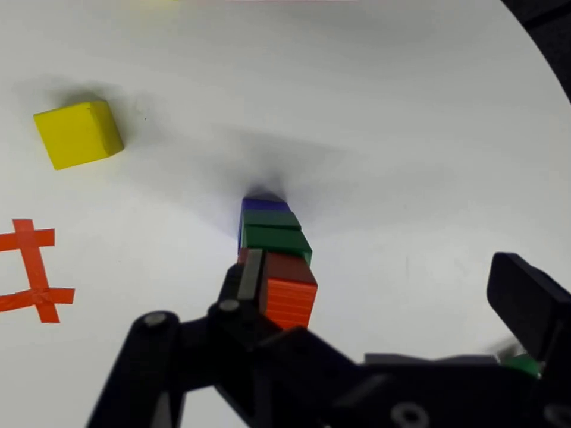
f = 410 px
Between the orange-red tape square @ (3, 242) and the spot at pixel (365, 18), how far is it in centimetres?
43.2
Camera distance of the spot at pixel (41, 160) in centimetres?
40.7
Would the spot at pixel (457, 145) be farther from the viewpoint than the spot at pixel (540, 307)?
yes
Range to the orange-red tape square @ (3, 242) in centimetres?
42.2
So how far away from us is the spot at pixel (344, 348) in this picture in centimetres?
50.7
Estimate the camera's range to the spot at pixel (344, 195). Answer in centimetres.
45.5
